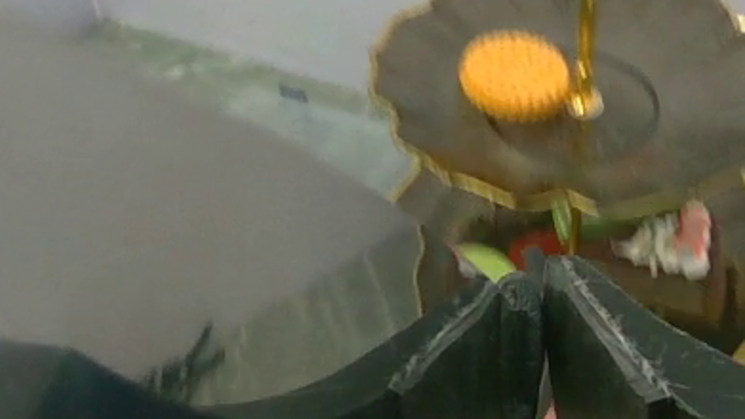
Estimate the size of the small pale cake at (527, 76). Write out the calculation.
Physical size ≈ 4.7 cm
Edges: (460, 76), (570, 76)
Size in the image = 570 − 460 = 110 px
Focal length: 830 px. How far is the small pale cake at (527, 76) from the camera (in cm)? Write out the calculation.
Depth = focal length × physical size ÷ size in the image = 830 × 4.7 ÷ 110 = 35.5 cm
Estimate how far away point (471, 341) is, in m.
0.11
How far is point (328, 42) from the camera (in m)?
0.75
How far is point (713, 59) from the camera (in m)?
0.36
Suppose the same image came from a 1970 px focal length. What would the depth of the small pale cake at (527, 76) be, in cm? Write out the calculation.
Depth = focal length × physical size ÷ size in the image = 1970 × 4.7 ÷ 110 = 84.2 cm
